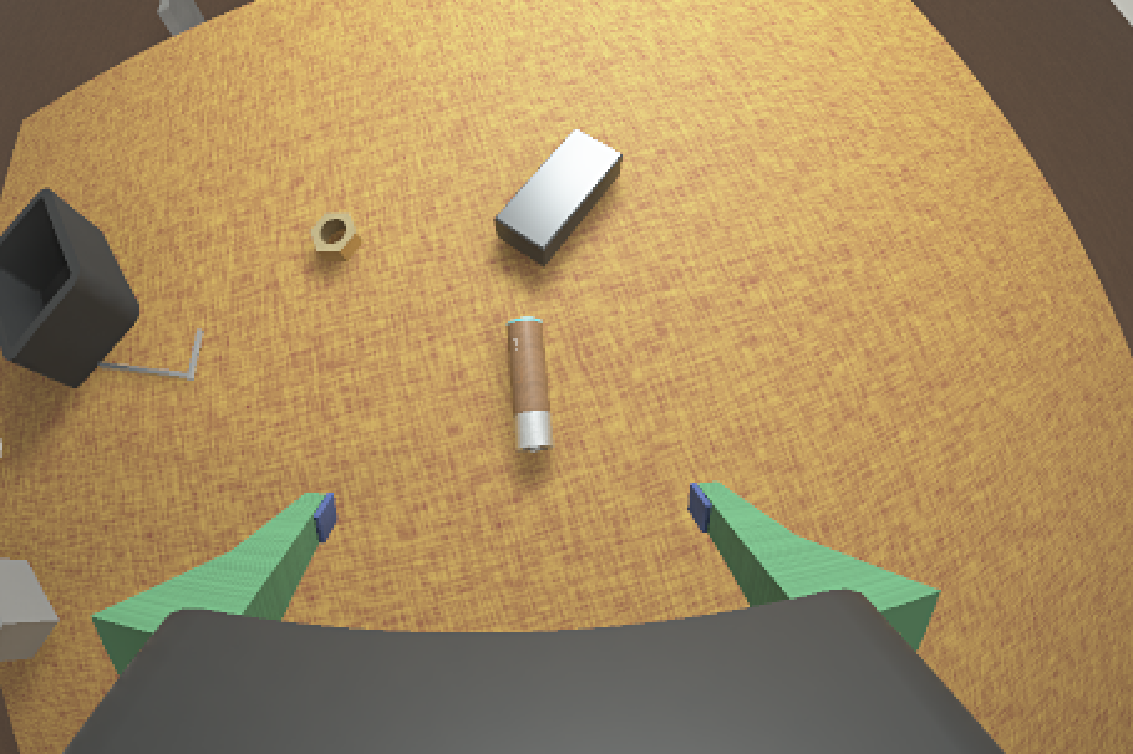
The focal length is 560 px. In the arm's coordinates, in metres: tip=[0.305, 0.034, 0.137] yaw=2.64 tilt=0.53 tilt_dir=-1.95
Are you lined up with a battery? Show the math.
Battery: pixel (529, 386)
Going straight down, the gripper lands at: (528, 512)
Gap right in the image ~ 0.003 m
Gap up in the image ~ 0.060 m
Image right, in the arm's axes = (cos(yaw), sin(yaw)) = (cos(2.64), sin(2.64)) = (-0.877, 0.481)
Image up, in the arm's axes = (-sin(yaw), cos(yaw)) = (-0.481, -0.877)
Move = gap right * image right + gap up * image up = 0.003 * (-0.877, 0.481) + 0.060 * (-0.481, -0.877) = (-0.031, -0.051) m
Goal = tip + move = (0.305, 0.034) + (-0.031, -0.051) = (0.274, -0.017) m
Distance to move = sqrt((-0.031)**2 + (-0.051)**2) = 0.060 m
Lined up (within 0.02 m)? 0.060 >= 0.02, so no
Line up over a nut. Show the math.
Nut: pixel (334, 227)
Going straight down, the gripper lands at: (528, 512)
Gap right in the image ~ -0.110 m
Gap up in the image ~ 0.162 m
Image right, in the arm's axes = (cos(yaw), sin(yaw)) = (cos(2.64), sin(2.64)) = (-0.877, 0.481)
Image up, in the arm's axes = (-sin(yaw), cos(yaw)) = (-0.481, -0.877)
Move = gap right * image right + gap up * image up = -0.110 * (-0.877, 0.481) + 0.162 * (-0.481, -0.877) = (0.019, -0.195) m
Goal = tip + move = (0.305, 0.034) + (0.019, -0.195) = (0.324, -0.161) m
Distance to move = sqrt(0.019**2 + (-0.195)**2) = 0.196 m
Lined up already (within 0.02 m)? 0.196 >= 0.02, so no
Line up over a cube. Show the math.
Cube: pixel (3, 610)
Going straight down, the gripper lands at: (528, 512)
Gap right in the image ~ -0.314 m
Gap up in the image ~ -0.091 m
Image right, in the arm's axes = (cos(yaw), sin(yaw)) = (cos(2.64), sin(2.64)) = (-0.877, 0.481)
Image up, in the arm's axes = (-sin(yaw), cos(yaw)) = (-0.481, -0.877)
Move = gap right * image right + gap up * image up = -0.314 * (-0.877, 0.481) + (-0.091) * (-0.481, -0.877) = (0.319, -0.071) m
Goal = tip + move = (0.305, 0.034) + (0.319, -0.071) = (0.624, -0.037) m
Distance to move = sqrt(0.319**2 + (-0.071)**2) = 0.327 m
Lined up already (within 0.02 m)? 0.327 >= 0.02, so no
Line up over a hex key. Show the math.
Hex key: pixel (163, 372)
Going straight down, the gripper lands at: (528, 512)
Gap right in the image ~ -0.221 m
Gap up in the image ~ 0.074 m
Image right, in the arm's axes = (cos(yaw), sin(yaw)) = (cos(2.64), sin(2.64)) = (-0.877, 0.481)
Image up, in the arm's axes = (-sin(yaw), cos(yaw)) = (-0.481, -0.877)
Move = gap right * image right + gap up * image up = -0.221 * (-0.877, 0.481) + 0.074 * (-0.481, -0.877) = (0.158, -0.171) m
Goal = tip + move = (0.305, 0.034) + (0.158, -0.171) = (0.463, -0.137) m
Distance to move = sqrt(0.158**2 + (-0.171)**2) = 0.233 m
Lined up already (within 0.02 m)? 0.233 >= 0.02, so no
